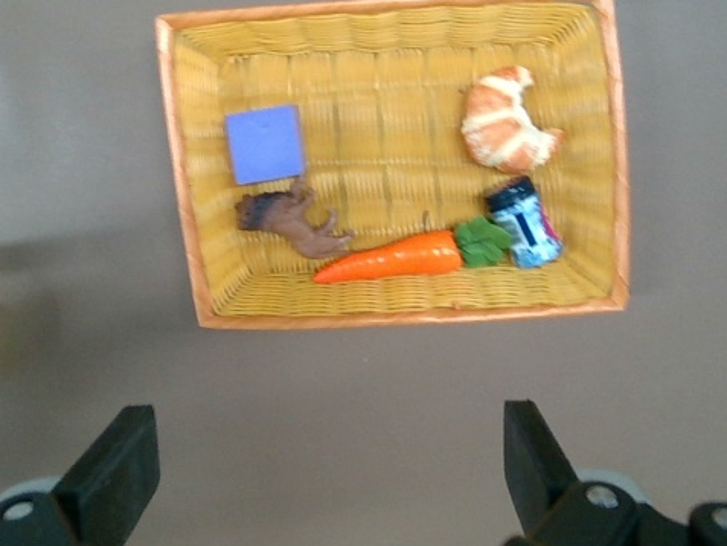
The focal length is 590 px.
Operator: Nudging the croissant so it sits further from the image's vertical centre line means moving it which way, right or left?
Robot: Right
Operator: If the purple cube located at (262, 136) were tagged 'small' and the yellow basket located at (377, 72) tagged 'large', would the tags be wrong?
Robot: No
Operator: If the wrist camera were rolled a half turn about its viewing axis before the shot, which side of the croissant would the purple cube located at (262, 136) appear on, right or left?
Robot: Right
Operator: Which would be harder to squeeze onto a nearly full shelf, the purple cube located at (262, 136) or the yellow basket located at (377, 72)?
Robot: The yellow basket
